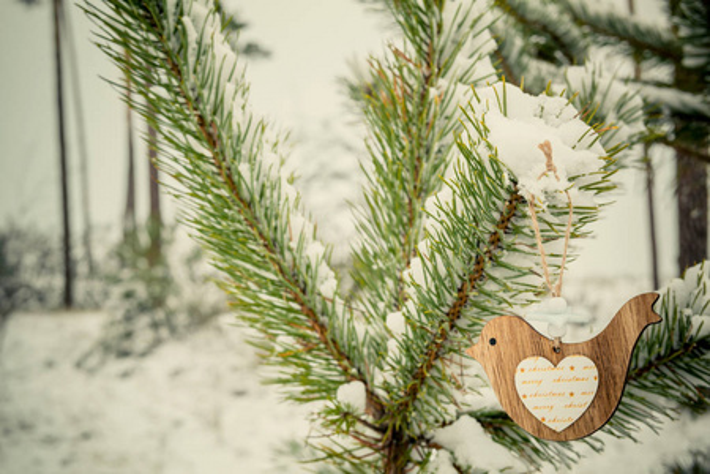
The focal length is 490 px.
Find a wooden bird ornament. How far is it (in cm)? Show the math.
Pixel: (562, 372)
Edges: (493, 387), (660, 319)
Span in pixels = √((660 − 493)² + (387 − 319)²) = 180 px
Real span ≈ 9.1 cm
Depth = focal length × real span / span in pixels = 490 × 9.1 / 180 = 24.8 cm
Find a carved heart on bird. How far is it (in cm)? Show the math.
Pixel: (557, 389)
Edges: (516, 387), (598, 384)
Span in pixels = √((598 − 516)² + (387 − 384)²) = 82 px
Real span ≈ 4.1 cm
Depth = focal length × real span / span in pixels = 490 × 4.1 / 82 = 24.5 cm
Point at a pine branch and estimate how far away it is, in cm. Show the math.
Pixel: (459, 304)
Edges: (401, 410), (518, 193)
Span in pixels = √((518 − 401)² + (410 − 193)²) = 247 px
Real span ≈ 13.3 cm
Depth = focal length × real span / span in pixels = 490 × 13.3 / 247 = 26.4 cm
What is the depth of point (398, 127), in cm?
31.8
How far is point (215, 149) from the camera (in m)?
0.272
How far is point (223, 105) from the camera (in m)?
0.265
